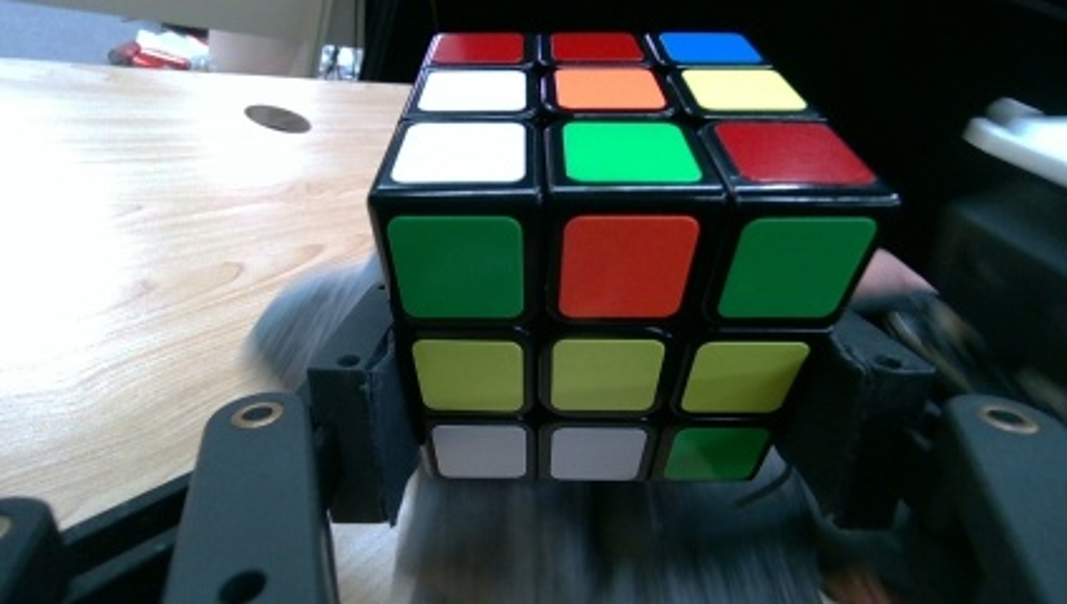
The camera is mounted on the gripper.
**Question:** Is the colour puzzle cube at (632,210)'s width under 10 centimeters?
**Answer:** Yes

